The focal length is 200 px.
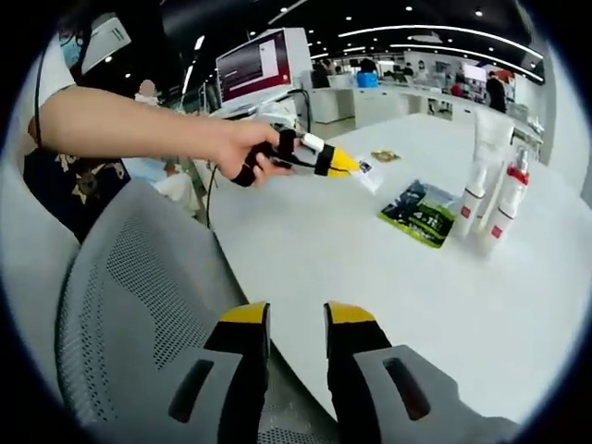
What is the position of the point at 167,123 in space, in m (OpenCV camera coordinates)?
(-0.153, -0.112, 0.172)

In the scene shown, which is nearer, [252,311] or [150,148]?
[252,311]

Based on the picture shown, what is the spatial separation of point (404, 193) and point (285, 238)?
23.3cm

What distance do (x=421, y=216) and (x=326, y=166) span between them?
0.174 m

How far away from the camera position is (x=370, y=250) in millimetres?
250

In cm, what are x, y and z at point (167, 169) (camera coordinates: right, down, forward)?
(-107.9, -40.8, 132.9)

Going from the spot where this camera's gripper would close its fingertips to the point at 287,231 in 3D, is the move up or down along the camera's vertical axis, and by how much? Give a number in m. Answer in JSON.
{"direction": "up", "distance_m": 0.035}

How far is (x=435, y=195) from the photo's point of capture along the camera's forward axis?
304mm

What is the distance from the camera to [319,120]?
3.572 m

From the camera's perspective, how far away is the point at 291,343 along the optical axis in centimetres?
17.4

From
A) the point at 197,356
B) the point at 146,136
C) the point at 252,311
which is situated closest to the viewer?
the point at 197,356

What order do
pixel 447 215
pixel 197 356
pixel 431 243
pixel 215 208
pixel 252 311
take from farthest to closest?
pixel 215 208, pixel 447 215, pixel 431 243, pixel 252 311, pixel 197 356

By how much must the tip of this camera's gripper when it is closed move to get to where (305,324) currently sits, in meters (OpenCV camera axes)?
(-0.003, 0.058, 0.062)

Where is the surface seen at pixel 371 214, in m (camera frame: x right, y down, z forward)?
(0.120, -0.008, 0.303)

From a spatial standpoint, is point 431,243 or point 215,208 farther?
point 215,208

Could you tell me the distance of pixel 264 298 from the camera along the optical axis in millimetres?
224

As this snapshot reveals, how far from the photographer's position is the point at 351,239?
27.2 cm

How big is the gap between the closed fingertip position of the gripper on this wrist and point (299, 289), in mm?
103

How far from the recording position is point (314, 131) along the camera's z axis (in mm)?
3178

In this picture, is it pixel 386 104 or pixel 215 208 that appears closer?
pixel 215 208

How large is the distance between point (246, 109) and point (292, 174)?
0.880 ft

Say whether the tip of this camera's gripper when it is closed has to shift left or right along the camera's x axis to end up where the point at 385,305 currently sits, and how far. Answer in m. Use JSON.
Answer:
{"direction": "right", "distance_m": 0.085}

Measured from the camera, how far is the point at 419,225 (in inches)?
10.20

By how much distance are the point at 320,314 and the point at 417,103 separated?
3.385 metres

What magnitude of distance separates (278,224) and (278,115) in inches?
6.97

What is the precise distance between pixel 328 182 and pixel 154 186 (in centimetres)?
140.6

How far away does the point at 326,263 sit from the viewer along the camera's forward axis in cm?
24.9
